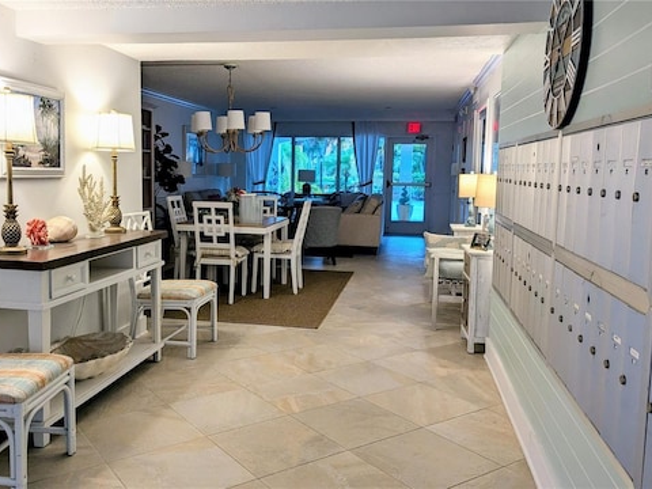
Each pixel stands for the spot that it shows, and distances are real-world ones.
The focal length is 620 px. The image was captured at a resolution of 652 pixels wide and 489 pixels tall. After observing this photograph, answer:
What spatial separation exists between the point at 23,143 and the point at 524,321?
2.45 m

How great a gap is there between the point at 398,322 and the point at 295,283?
4.80 ft

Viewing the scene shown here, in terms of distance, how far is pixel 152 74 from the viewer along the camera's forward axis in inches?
276

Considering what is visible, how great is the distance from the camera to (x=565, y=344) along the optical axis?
86.8 inches

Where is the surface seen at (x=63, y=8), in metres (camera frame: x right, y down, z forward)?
(-1.37, -1.23, 3.11)

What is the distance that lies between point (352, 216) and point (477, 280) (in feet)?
16.5

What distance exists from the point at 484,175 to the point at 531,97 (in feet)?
5.64

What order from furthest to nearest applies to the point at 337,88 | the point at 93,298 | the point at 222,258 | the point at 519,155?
the point at 337,88 → the point at 222,258 → the point at 93,298 → the point at 519,155

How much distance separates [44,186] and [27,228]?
487 mm

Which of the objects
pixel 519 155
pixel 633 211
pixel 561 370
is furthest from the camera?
pixel 519 155

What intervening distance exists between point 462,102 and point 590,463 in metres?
7.69

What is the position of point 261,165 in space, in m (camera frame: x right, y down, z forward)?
(-1.37, -1.68, 12.93)

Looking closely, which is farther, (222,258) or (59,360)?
(222,258)

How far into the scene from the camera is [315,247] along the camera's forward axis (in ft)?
28.3

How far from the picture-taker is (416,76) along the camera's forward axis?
6877 millimetres

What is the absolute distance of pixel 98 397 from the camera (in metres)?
3.36

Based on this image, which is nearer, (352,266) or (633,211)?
(633,211)

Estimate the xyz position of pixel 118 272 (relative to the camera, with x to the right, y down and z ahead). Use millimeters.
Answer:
(-1160, 156, 3379)

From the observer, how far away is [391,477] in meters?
2.58

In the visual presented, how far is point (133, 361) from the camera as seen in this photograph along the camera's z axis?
11.8 ft

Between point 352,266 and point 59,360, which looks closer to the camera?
point 59,360

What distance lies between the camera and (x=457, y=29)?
3.10 metres

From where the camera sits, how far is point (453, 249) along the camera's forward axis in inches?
214
